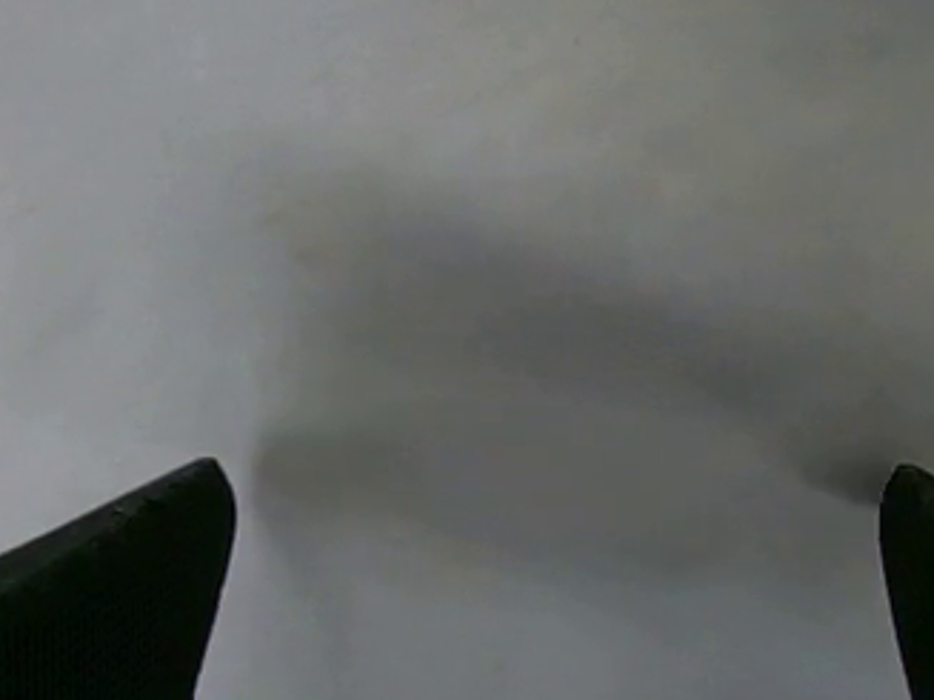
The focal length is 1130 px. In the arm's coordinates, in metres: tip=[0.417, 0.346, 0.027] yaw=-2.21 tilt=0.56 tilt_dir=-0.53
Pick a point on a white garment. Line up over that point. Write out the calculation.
White garment: pixel (529, 112)
Spot straight below the gripper: (559, 465)
Error right in the picture ~ -0.004 m
Error up in the picture ~ 0.048 m
Picture right, in the arm's axes = (cos(yaw), sin(yaw)) = (cos(-2.21), sin(-2.21)) = (-0.597, -0.803)
Picture up, in the arm's axes = (-sin(yaw), cos(yaw)) = (0.803, -0.597)
Move = error right * picture right + error up * picture up = -0.004 * (-0.597, -0.803) + 0.048 * (0.803, -0.597) = (0.041, -0.025) m
Target = tip + move = (0.417, 0.346) + (0.041, -0.025) = (0.458, 0.321) m
Length of the move = sqrt(0.041**2 + (-0.025)**2) = 0.048 m
Lined up before moving (within 0.02 m)? 0.048 >= 0.02, so no
